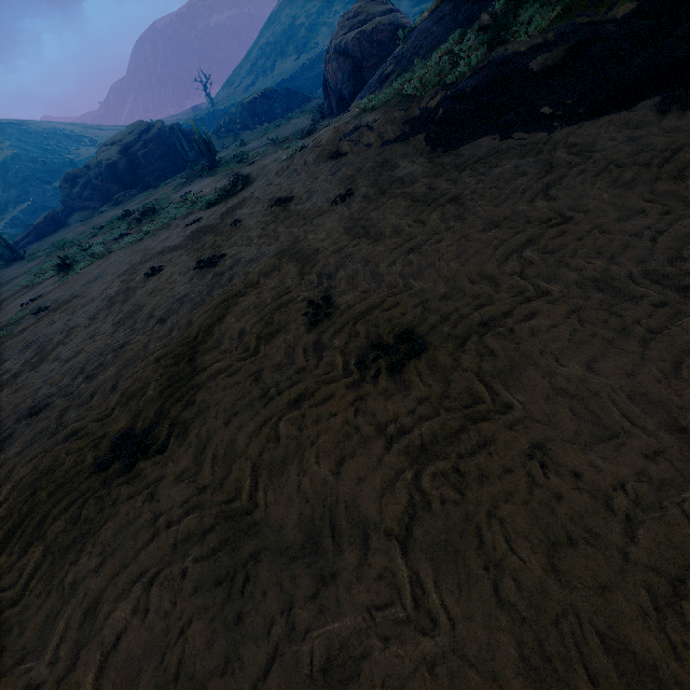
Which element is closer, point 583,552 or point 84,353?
point 583,552

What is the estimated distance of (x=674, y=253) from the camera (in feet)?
9.87

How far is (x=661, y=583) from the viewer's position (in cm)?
155

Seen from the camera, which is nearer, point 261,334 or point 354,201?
point 261,334

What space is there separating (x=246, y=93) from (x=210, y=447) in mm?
84980

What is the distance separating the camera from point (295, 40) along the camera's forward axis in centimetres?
6488

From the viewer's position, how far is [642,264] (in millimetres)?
3057

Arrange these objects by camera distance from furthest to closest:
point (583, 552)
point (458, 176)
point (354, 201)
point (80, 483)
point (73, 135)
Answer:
point (73, 135), point (354, 201), point (458, 176), point (80, 483), point (583, 552)

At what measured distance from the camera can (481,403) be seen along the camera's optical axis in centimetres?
255

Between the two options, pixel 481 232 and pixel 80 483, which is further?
pixel 481 232

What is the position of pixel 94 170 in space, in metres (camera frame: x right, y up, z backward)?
(-23.32, 16.20, -32.09)

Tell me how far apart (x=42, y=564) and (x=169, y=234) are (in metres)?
11.1

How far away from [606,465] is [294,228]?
6.60 metres

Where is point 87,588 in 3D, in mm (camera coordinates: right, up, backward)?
(-1888, -1785, -2533)

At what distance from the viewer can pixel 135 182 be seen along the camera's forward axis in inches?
1242

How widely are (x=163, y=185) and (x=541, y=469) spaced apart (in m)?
33.3

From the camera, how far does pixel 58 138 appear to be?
229ft

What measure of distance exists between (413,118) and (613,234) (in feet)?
21.3

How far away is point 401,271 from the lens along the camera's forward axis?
4434mm

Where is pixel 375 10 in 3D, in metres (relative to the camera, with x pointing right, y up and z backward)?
(1.79, 19.51, -20.11)

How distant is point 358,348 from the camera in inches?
141

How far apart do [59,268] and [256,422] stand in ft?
47.3

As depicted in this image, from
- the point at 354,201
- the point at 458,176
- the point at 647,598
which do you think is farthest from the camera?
the point at 354,201
